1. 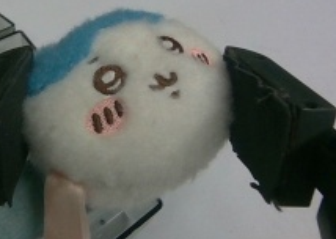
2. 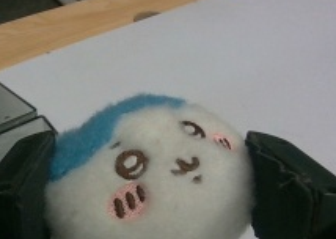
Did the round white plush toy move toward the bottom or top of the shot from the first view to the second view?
bottom
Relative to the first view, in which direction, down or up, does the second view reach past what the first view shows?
up
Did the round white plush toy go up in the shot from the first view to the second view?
no
